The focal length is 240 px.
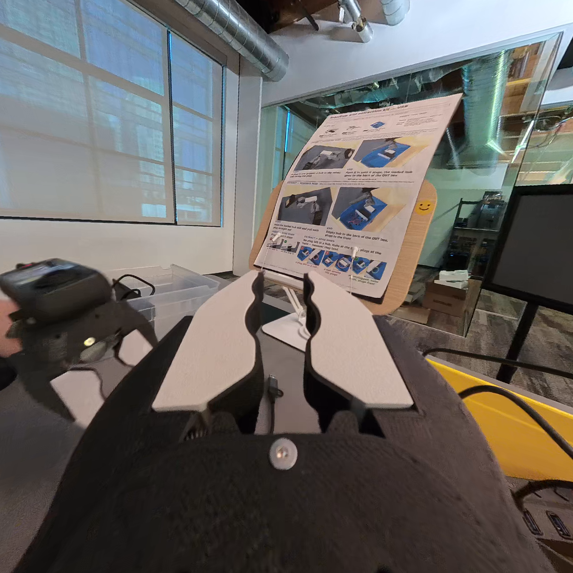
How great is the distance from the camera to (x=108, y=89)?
2.304 m

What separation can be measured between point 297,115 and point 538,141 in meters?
3.664

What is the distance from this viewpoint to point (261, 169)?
3.624 meters

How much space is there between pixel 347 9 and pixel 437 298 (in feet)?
10.051

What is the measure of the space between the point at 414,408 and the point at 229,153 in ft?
12.911

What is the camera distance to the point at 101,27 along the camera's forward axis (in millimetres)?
2164

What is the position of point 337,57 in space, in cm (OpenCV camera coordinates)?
(54.3, -244.6, 256.4)

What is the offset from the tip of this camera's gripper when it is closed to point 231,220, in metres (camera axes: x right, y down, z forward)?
(-0.843, -1.008, 3.562)

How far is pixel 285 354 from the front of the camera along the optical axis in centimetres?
47.0

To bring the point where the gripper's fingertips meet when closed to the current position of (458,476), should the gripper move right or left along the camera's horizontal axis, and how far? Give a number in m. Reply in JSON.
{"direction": "right", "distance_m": 0.037}

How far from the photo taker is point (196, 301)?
1.644ft

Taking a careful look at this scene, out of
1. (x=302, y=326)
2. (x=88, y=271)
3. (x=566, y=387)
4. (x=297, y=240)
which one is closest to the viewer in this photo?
(x=88, y=271)

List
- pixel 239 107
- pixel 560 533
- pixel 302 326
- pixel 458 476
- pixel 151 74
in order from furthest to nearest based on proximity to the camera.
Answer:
pixel 239 107
pixel 151 74
pixel 302 326
pixel 560 533
pixel 458 476

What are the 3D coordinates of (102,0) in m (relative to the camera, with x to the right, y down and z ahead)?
(-1.628, -2.531, 2.128)

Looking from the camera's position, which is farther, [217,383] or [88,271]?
[88,271]

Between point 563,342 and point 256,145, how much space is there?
4195mm

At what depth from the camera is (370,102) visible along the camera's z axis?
334.3cm

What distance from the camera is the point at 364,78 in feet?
8.035

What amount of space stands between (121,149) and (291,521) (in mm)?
3318

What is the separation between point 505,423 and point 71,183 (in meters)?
3.195

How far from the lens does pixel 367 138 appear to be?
47.7 centimetres

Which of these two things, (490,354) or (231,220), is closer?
(490,354)

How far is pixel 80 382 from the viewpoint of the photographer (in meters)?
0.210

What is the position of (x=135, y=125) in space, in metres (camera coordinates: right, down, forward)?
(-1.590, -1.694, 2.534)

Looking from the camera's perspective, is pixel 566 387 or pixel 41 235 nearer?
pixel 566 387

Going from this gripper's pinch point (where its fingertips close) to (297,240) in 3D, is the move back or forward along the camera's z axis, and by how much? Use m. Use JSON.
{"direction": "forward", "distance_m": 0.345}

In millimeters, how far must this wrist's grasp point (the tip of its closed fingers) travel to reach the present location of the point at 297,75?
3708
